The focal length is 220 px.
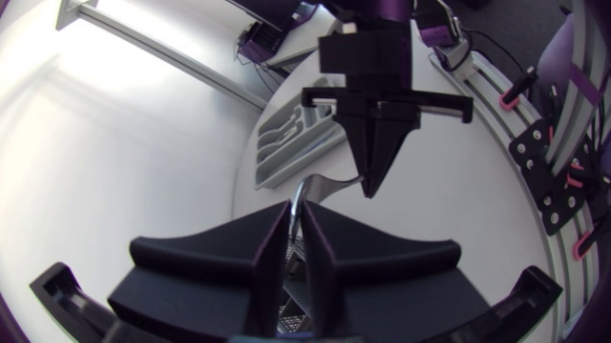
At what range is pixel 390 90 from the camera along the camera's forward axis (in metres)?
0.145

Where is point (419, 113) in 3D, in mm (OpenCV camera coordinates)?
(95, -32, 146)

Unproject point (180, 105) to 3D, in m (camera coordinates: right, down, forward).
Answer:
(-0.597, -0.260, 0.985)

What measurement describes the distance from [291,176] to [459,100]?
1.832 feet

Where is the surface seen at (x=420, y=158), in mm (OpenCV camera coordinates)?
(239, 6, 369)

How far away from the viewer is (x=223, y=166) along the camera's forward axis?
0.990 metres

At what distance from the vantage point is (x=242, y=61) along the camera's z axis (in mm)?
1525

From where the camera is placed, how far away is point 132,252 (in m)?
0.037

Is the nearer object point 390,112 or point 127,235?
point 390,112

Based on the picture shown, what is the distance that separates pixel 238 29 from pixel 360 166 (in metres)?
2.217

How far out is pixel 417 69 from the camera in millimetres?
440

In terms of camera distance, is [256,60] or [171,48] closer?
[171,48]

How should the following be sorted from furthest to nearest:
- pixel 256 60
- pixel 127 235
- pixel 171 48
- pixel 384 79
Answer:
pixel 256 60 → pixel 171 48 → pixel 127 235 → pixel 384 79

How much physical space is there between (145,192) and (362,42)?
2.727 feet

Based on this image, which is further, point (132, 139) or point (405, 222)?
point (132, 139)

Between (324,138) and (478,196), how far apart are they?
1.406 feet

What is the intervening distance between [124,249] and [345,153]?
29.46 inches

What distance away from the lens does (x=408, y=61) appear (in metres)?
0.150

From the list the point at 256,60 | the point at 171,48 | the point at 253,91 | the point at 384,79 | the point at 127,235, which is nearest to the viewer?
the point at 384,79

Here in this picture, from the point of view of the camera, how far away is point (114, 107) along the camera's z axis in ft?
2.250

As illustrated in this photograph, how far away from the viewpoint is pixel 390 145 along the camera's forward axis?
160mm

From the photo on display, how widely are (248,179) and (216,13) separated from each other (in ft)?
6.000

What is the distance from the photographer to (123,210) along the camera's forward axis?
55.4 centimetres
